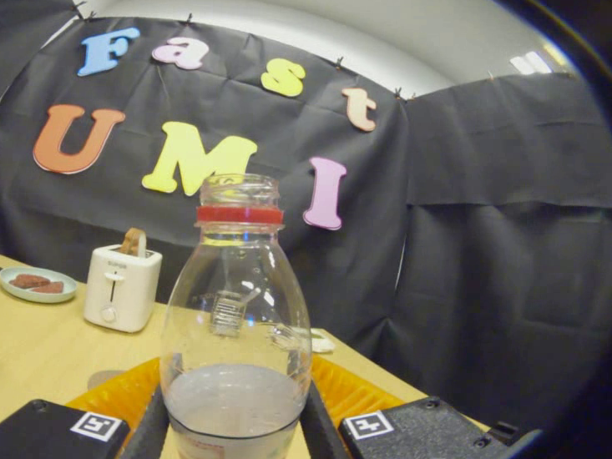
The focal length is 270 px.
pixel (302, 350) distance from viewpoint: 96 mm
the bench at (26, 348) ↔ the orange ribbed mat at (126, 394) distance: 345 mm
measured depth of pixel (437, 282): 1007 mm
larger camera distance pixel (341, 82) or the bottle at (235, 332): pixel (341, 82)
the bench at (26, 348) depth (from camera): 189 mm
